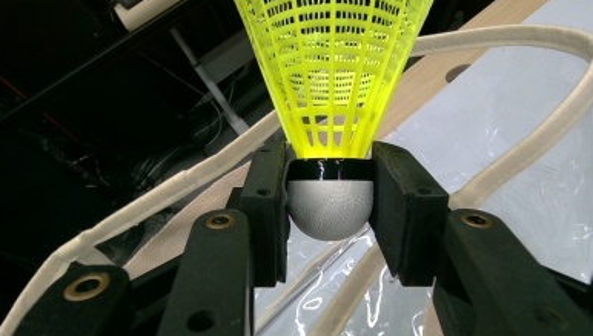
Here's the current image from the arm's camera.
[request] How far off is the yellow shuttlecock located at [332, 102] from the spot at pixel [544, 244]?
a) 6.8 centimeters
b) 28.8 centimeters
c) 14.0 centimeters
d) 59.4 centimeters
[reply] b)
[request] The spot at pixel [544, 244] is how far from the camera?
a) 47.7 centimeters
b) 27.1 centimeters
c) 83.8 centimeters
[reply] b)
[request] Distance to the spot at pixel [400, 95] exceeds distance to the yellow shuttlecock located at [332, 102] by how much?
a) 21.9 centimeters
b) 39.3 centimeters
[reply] b)
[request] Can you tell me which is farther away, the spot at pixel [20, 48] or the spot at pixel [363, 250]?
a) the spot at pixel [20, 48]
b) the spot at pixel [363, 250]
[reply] a)
